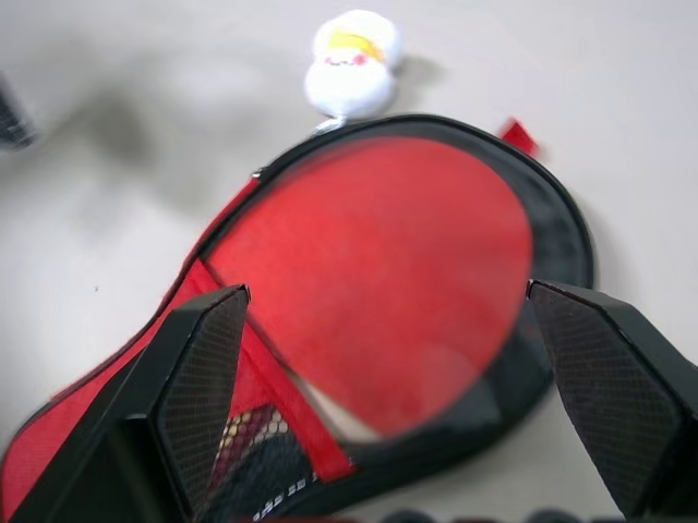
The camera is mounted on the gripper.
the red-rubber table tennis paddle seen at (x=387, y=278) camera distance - 21 cm
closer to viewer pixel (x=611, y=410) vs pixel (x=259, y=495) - pixel (x=611, y=410)
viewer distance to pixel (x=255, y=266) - 22 cm
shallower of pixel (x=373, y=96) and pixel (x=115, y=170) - pixel (x=373, y=96)
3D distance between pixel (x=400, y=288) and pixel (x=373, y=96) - 14 cm
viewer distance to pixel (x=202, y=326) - 8 cm
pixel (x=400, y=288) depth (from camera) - 20 cm
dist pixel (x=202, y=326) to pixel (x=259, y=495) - 12 cm
